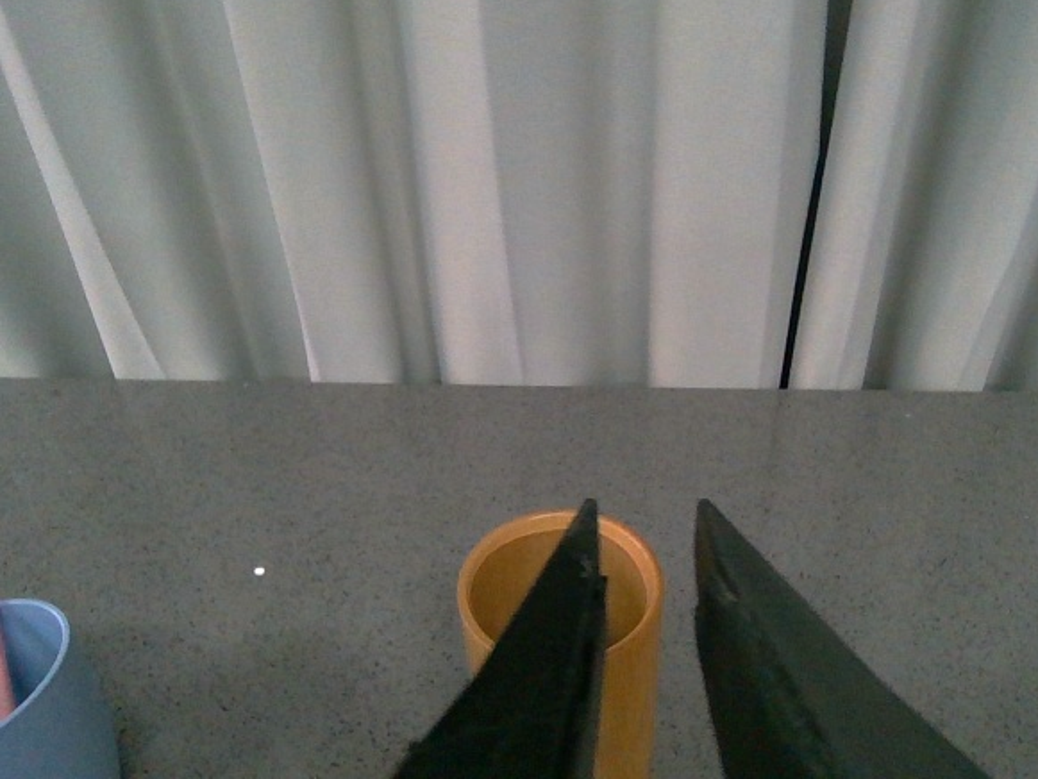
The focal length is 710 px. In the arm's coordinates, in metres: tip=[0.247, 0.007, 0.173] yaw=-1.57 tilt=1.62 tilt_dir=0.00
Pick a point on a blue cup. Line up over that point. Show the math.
Blue cup: at (47, 697)
Where the gripper would land: below the image
Offset right in the image ≈ -0.222 m
Offset up in the image ≈ 0.110 m
Image right, in the arm's axes = (cos(yaw), sin(yaw)) = (cos(-1.57), sin(-1.57)) = (0.001, -1.000)
Image up, in the arm's axes = (-sin(yaw), cos(yaw)) = (1.000, 0.001)
Move = offset right * image right + offset up * image up = -0.222 * (0.001, -1.000) + 0.110 * (1.000, 0.001) = (0.110, 0.222) m
Goal = tip + move = (0.247, 0.007) + (0.110, 0.222) = (0.357, 0.229) m
Distance to move = sqrt(0.110^2 + 0.222^2) = 0.248 m
Lined up to begin with (within 0.02 m)? 0.248 >= 0.02, so no
